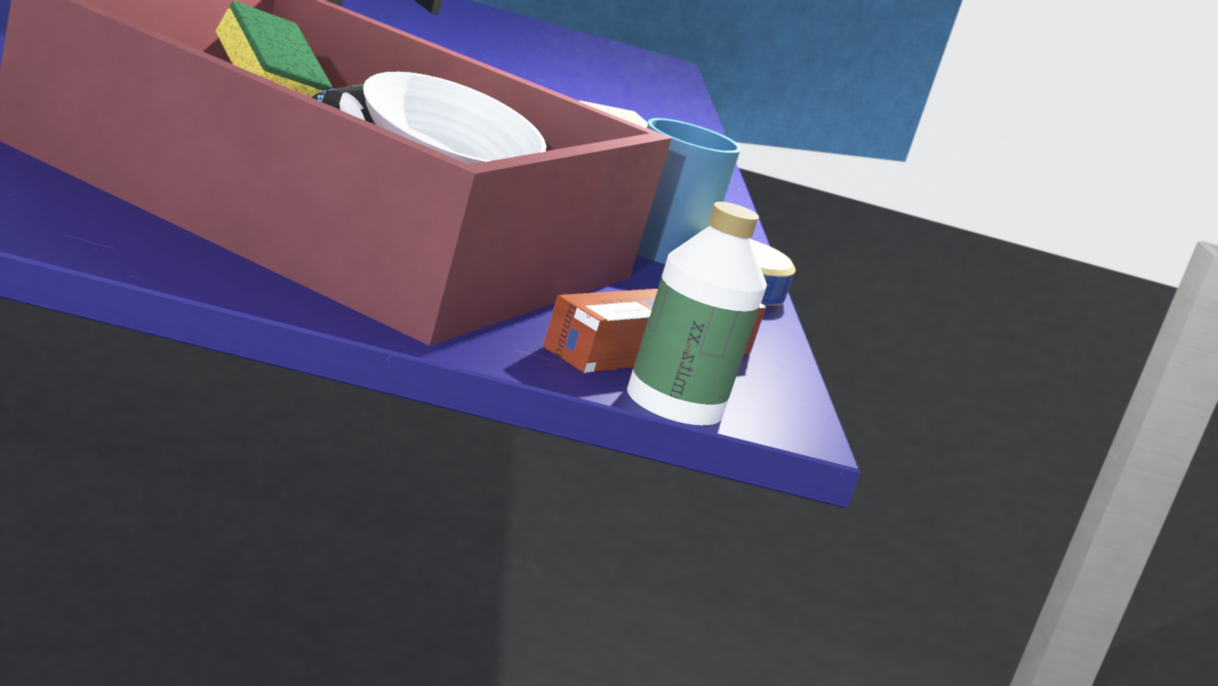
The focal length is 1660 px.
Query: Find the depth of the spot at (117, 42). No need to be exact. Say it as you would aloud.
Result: One hundred sixteen centimetres.
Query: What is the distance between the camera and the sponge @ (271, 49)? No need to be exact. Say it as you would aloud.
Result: One hundred twenty-four centimetres.
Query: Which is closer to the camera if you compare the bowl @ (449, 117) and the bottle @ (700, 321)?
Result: The bottle.
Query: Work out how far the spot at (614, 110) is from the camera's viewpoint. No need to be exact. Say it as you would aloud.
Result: One hundred fifty-six centimetres.
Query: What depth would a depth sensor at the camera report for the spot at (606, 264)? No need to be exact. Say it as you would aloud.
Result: One hundred thirty centimetres.
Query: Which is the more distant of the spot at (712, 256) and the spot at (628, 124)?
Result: The spot at (628, 124).
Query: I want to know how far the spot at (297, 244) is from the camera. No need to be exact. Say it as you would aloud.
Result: One hundred twelve centimetres.
